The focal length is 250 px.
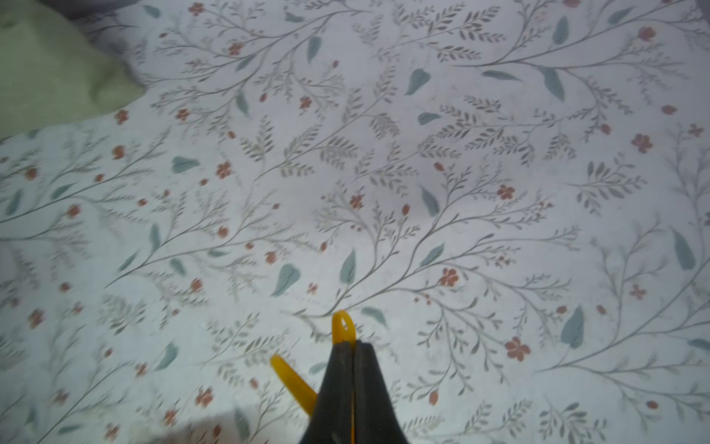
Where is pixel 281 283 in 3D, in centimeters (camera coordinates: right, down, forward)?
(-6.7, 5.8, 23.6)

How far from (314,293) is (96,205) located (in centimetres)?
25.5

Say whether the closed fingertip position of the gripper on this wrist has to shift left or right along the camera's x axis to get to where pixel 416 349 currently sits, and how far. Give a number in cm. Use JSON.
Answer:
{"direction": "right", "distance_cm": 5.6}

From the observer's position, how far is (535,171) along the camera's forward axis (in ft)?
0.76

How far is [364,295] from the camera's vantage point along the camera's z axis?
0.23 meters

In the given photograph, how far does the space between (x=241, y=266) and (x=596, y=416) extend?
32.3 centimetres

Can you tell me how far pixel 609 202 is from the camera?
221 mm

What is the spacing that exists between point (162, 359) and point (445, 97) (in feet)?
1.20

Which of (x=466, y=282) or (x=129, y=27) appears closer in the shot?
(x=466, y=282)

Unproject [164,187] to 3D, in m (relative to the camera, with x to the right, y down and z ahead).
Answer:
(-0.198, -0.030, 0.263)

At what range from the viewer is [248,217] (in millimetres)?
249

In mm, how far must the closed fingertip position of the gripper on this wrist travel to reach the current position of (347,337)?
17

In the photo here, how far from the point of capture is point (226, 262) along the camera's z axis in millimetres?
244

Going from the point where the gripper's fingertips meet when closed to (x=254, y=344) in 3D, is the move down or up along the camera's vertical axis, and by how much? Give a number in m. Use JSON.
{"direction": "down", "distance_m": 0.059}

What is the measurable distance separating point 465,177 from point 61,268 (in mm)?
422

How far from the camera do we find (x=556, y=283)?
8.47 inches

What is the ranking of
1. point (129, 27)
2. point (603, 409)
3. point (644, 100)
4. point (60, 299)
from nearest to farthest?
point (603, 409), point (644, 100), point (60, 299), point (129, 27)

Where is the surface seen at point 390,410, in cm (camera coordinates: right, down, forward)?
(1.0, 4.7, 6.4)

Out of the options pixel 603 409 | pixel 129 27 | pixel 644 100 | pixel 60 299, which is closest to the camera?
pixel 603 409

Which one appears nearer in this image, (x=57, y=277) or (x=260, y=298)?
(x=260, y=298)

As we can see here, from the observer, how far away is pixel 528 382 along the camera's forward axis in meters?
0.21

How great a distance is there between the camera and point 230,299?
0.783 feet

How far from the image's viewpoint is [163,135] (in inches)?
10.71

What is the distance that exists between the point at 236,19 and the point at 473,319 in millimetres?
389

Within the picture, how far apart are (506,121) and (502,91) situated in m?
0.03

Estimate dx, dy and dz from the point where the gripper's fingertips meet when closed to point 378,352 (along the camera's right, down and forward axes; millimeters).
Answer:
(23, 61, 124)
